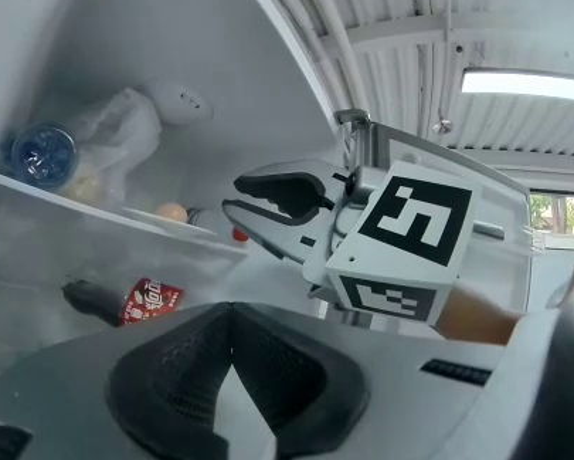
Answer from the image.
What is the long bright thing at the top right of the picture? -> A ceiling light
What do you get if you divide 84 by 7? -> Dividing 84 by 7 gives 12.
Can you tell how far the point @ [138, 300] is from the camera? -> around 28.1 cm
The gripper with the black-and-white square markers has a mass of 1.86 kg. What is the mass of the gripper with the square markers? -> Its mass is 1.86 kg.
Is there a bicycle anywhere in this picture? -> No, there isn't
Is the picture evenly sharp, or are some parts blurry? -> Some parts are blurry
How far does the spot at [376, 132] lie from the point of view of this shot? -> around 35.3 cm
